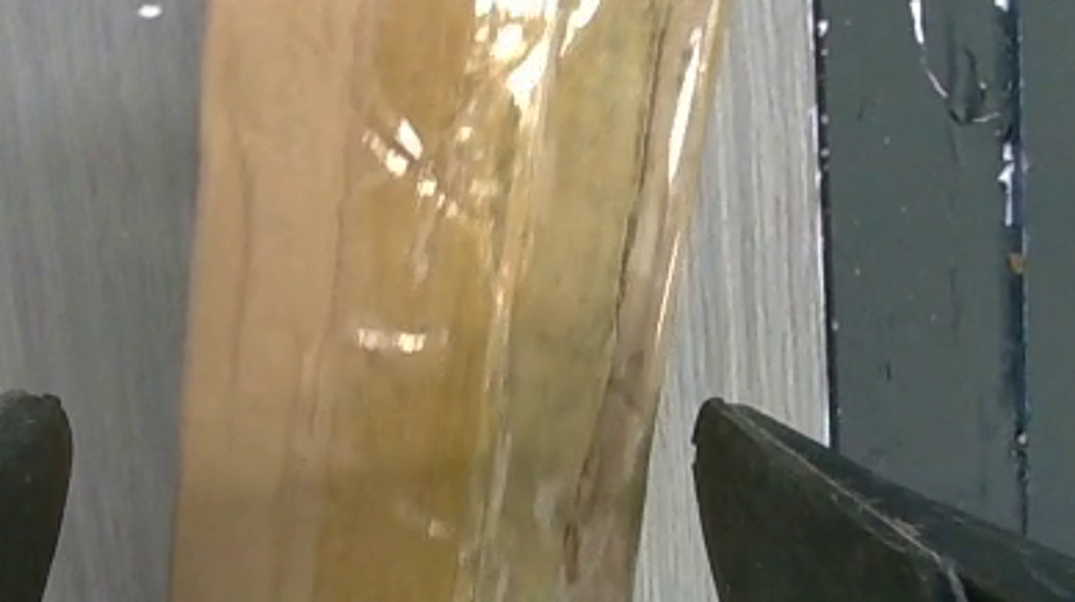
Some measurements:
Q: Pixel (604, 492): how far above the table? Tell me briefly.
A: Its height is 18.2 centimetres.
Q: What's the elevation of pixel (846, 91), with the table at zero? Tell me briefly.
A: It's 0.0 centimetres up.
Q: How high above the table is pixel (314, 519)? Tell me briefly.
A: It's 18.1 centimetres up.
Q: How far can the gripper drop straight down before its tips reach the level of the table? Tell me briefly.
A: The drop is 16.3 centimetres.
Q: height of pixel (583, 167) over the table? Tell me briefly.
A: It's 18.4 centimetres up.
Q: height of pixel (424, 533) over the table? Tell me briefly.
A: Its height is 18.2 centimetres.
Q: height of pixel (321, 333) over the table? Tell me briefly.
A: It's 18.1 centimetres up.
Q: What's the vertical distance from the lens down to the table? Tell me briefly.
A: It's 30.9 centimetres up.
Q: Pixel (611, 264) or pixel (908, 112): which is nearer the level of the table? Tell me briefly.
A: It's pixel (908, 112).
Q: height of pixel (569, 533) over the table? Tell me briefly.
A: It's 18.2 centimetres up.
